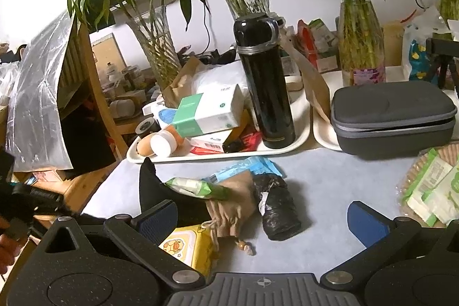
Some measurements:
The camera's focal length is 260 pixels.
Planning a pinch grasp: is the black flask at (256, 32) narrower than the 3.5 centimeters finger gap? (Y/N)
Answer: N
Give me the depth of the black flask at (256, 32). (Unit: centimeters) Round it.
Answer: 36 centimeters
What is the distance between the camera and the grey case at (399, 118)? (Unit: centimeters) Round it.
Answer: 34 centimeters
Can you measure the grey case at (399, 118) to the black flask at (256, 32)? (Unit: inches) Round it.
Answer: 10 inches
